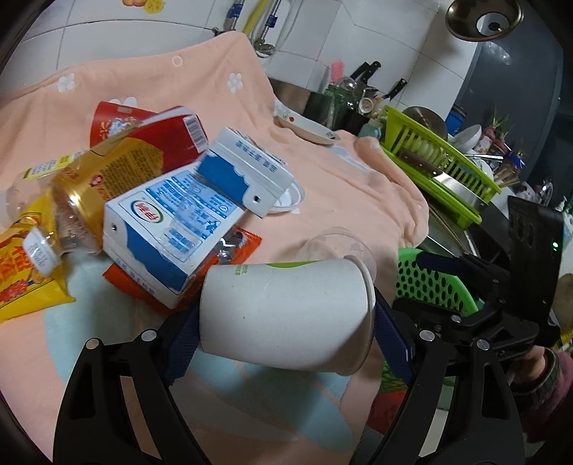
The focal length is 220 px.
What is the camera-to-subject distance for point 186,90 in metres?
0.335

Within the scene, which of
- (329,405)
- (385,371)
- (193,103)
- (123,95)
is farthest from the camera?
(193,103)

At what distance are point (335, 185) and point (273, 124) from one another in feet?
0.815

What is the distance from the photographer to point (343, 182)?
0.363 m

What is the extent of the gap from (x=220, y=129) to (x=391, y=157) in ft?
1.390

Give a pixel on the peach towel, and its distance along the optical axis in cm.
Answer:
[322, 186], 33.2 cm

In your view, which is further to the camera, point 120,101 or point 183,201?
point 120,101

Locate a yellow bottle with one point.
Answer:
(89, 186)

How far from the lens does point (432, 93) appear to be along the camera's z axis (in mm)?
583

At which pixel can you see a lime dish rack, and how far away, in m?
[450,150], 0.424 m

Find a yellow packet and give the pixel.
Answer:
(21, 279)

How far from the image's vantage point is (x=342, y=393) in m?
0.123

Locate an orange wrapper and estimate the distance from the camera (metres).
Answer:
(243,243), 0.175 metres

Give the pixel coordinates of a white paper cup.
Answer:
(286, 315)

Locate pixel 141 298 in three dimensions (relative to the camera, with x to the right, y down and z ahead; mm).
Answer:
(-101, 47, 123)

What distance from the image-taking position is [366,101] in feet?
1.949

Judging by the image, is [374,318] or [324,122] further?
[324,122]

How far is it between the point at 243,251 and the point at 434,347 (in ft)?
0.490

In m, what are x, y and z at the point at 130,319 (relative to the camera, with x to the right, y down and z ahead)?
(-0.106, 0.060, 0.112)

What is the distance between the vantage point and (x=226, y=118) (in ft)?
1.306

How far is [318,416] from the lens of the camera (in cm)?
10.7

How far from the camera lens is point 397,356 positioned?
7.1cm

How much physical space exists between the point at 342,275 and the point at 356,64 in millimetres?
896
